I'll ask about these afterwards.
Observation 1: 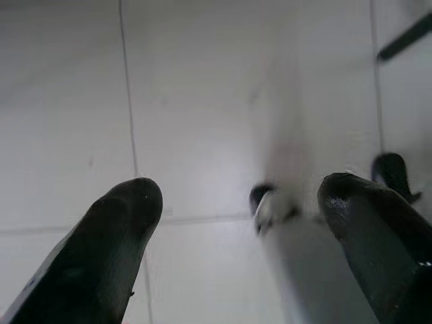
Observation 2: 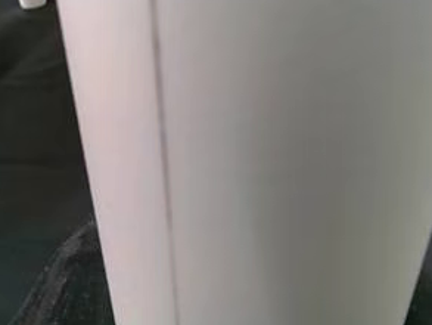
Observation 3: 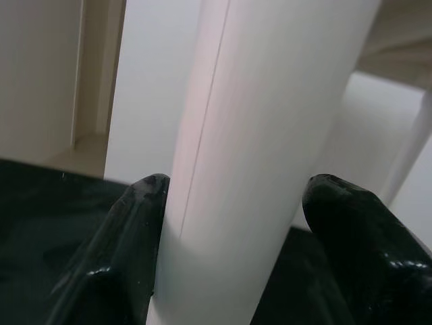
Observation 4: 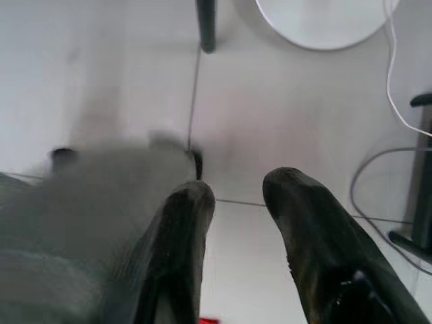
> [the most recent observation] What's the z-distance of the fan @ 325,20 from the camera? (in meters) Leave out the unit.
0.581
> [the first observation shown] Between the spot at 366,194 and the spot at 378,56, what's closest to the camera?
spot at 366,194
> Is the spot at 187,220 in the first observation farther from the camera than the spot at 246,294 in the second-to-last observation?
Yes.
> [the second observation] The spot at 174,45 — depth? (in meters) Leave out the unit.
0.048
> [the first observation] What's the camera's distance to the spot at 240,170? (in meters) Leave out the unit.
0.609
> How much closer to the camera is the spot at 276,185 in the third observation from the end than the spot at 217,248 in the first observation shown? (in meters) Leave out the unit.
0.568
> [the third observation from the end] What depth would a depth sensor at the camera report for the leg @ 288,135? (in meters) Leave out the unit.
0.052
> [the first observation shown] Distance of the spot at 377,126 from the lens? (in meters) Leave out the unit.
0.593
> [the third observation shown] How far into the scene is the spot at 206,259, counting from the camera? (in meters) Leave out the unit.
0.071
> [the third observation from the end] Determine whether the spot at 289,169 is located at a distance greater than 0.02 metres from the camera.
Yes.
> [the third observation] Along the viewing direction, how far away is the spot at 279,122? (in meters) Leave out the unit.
0.061
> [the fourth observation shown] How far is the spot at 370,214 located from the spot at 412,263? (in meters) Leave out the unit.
0.140
